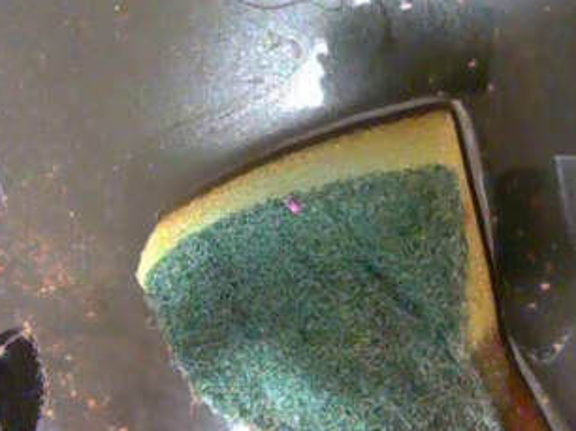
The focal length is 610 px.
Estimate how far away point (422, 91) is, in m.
0.110
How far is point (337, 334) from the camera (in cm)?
9.1
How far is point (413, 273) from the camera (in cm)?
8.9
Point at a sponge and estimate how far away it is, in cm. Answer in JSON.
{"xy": [315, 270], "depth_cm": 9.1}
